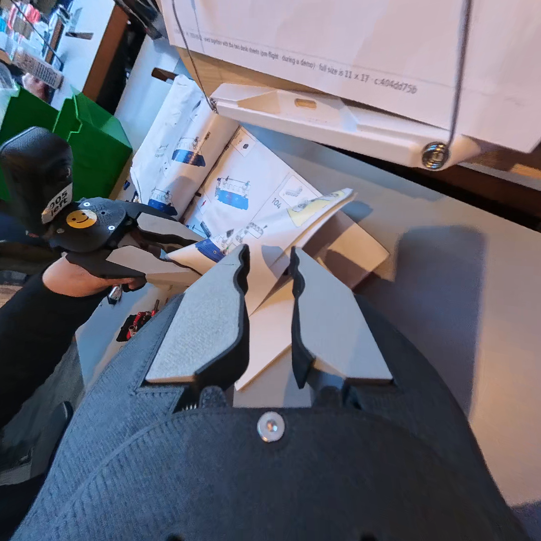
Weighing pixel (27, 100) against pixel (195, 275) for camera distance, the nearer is pixel (195, 275).
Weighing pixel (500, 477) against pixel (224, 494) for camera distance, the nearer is pixel (224, 494).
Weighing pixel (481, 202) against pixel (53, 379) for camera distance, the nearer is pixel (481, 202).
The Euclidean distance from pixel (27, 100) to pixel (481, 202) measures 93 cm.
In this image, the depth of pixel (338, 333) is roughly 8 cm.
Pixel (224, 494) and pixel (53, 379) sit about 373 cm from each other.
